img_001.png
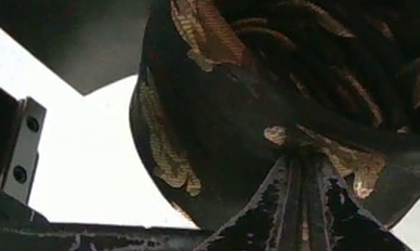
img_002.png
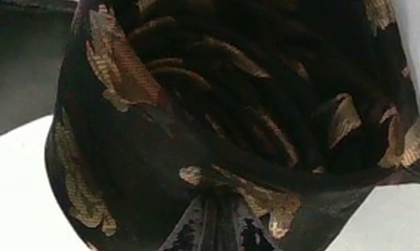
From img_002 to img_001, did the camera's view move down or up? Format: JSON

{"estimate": "down"}

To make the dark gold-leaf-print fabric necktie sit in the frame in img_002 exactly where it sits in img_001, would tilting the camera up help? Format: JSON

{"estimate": "no"}

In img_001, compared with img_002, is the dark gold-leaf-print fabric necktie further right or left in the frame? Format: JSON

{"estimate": "right"}

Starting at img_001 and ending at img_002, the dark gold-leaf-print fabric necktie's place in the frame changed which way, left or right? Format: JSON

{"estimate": "left"}

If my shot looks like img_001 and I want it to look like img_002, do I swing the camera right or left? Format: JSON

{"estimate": "right"}

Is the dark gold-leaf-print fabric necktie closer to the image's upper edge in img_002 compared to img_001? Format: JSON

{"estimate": "no"}

